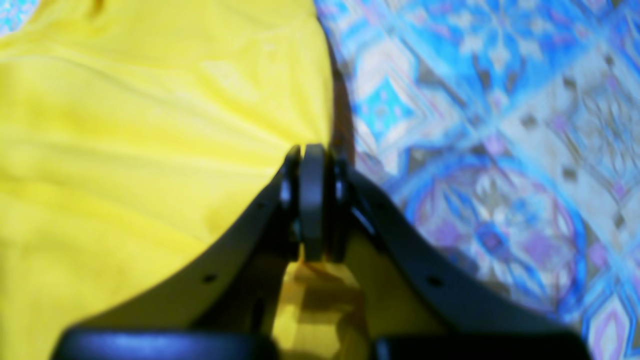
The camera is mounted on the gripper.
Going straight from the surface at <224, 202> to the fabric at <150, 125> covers 2.7in.
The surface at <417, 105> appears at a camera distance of 6.1in.
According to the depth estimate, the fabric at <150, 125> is 6.3in from the camera.
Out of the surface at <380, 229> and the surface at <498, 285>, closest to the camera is the surface at <380, 229>.
